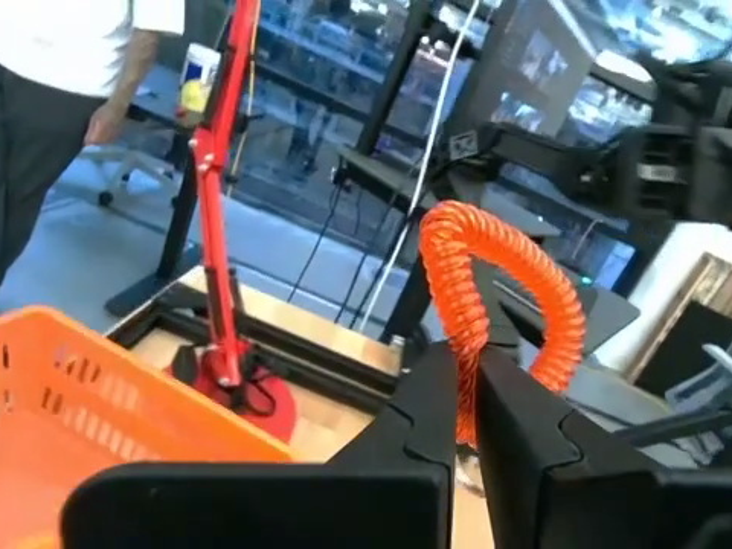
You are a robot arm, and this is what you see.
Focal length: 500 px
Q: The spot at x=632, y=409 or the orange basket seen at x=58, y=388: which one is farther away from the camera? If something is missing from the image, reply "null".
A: spot at x=632, y=409
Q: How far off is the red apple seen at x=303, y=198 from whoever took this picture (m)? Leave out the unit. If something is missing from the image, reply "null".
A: null
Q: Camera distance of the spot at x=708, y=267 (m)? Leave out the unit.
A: 2.36
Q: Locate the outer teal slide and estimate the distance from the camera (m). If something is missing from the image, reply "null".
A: null
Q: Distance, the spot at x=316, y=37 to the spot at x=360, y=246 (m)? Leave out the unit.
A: 1.15
